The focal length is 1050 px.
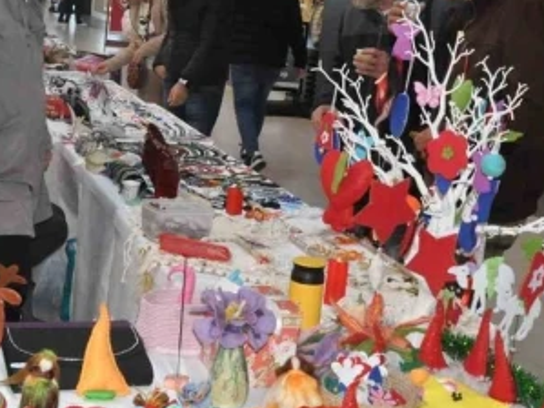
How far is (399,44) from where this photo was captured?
2.77m

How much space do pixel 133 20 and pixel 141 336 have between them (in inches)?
205

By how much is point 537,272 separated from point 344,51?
7.32 feet

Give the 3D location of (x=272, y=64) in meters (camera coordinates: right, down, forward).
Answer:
(0.00, -0.94, 7.06)

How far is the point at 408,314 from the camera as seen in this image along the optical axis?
2.59m

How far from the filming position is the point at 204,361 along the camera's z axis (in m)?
2.07

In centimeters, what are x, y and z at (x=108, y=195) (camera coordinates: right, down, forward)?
(-54, -3, 346)

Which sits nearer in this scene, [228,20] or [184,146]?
[184,146]

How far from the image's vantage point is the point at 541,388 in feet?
7.05

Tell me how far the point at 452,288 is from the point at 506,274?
27 cm

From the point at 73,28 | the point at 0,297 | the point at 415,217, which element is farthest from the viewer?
the point at 73,28

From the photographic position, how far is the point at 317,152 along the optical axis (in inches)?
116

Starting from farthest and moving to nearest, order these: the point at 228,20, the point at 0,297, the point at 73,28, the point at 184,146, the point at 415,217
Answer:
the point at 73,28 → the point at 228,20 → the point at 184,146 → the point at 415,217 → the point at 0,297

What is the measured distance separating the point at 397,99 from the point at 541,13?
1.63 ft

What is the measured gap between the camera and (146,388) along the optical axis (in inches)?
77.7

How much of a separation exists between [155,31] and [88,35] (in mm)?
12218

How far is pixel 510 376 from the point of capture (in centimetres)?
203

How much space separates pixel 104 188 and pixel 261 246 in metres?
0.81

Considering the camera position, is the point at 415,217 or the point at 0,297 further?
the point at 415,217

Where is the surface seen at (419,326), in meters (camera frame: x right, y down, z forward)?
(0.33, 0.27, 2.40)

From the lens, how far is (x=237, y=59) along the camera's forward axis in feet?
22.7

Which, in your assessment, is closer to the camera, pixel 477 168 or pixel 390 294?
pixel 477 168

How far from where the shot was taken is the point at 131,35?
287 inches
